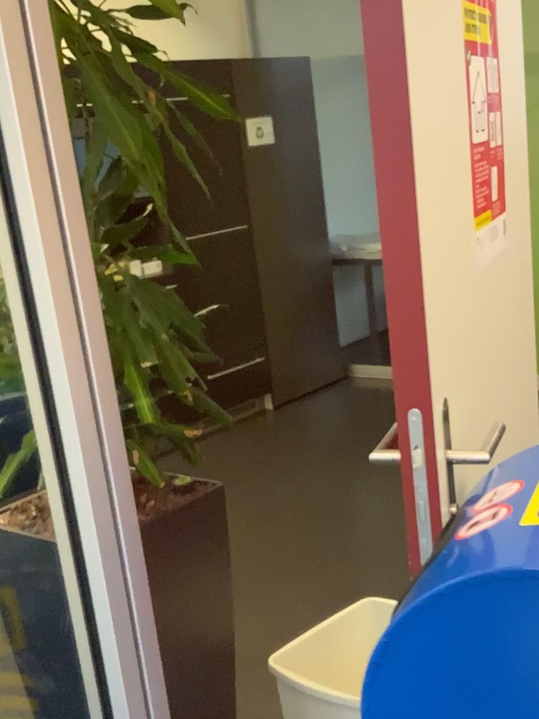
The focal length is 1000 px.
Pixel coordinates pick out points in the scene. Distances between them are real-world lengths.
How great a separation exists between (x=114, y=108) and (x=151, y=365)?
49cm

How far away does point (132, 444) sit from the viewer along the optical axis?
6.74ft

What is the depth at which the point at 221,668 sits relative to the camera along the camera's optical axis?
219 cm

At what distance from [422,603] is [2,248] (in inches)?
33.7

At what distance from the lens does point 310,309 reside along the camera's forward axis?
2.04 metres

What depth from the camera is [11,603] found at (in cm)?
188

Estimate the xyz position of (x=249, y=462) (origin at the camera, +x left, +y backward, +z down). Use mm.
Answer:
(41, -2029, 211)

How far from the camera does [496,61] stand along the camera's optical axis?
5.16ft

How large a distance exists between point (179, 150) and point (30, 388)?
69cm

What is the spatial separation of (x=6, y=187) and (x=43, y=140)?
112 mm

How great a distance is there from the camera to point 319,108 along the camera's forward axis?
198 centimetres

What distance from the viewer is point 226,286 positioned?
1962 millimetres

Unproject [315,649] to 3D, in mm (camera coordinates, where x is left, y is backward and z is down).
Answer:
(-108, -2348, 693)

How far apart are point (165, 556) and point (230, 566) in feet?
0.64

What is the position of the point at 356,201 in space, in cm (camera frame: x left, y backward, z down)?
(-18, -206, -32)

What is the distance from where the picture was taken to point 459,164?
1.45 metres

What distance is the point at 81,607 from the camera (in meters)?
1.43
